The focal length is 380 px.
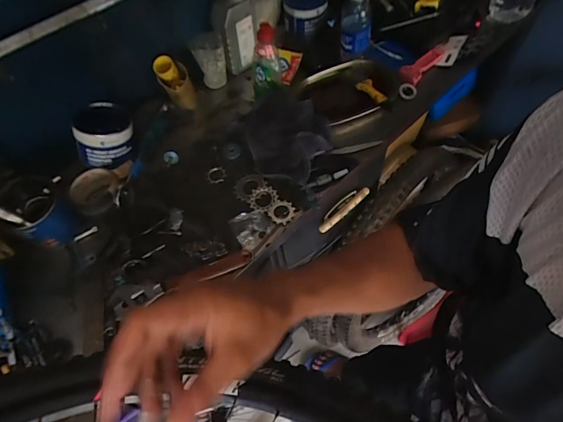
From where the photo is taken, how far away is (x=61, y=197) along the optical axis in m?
0.653

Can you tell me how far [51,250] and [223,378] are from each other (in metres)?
0.536

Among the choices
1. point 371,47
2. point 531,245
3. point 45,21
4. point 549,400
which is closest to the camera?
point 549,400

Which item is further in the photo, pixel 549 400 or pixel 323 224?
pixel 323 224

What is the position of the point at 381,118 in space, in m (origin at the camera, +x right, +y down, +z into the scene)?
(0.205, -0.189, 0.780)

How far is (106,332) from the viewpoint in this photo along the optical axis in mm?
576

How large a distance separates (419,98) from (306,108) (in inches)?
10.34

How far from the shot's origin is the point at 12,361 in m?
0.580

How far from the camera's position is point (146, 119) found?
75.7 centimetres

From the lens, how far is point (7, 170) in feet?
2.158

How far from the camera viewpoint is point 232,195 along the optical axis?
2.290ft

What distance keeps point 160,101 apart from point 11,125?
262 millimetres

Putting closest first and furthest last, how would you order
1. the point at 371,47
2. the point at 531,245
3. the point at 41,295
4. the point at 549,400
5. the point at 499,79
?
the point at 549,400 → the point at 531,245 → the point at 41,295 → the point at 371,47 → the point at 499,79

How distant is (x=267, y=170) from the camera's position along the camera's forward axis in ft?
2.290

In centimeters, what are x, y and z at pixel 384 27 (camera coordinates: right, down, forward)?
(22.4, -39.7, 82.4)

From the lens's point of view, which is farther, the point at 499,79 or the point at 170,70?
the point at 499,79

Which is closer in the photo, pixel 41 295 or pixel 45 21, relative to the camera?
pixel 45 21

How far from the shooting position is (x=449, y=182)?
2.893ft

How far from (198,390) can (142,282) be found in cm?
40.1

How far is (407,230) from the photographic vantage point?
42.7cm

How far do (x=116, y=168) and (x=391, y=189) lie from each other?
1.933ft

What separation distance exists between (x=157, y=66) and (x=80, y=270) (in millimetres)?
402

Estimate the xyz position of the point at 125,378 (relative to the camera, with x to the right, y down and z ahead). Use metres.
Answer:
(-0.099, 0.106, 0.240)
